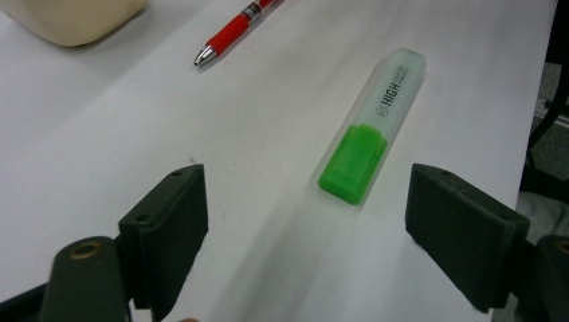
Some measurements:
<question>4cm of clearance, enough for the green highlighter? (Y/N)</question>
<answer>Y</answer>
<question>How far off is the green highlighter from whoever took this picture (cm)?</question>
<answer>16.3</answer>
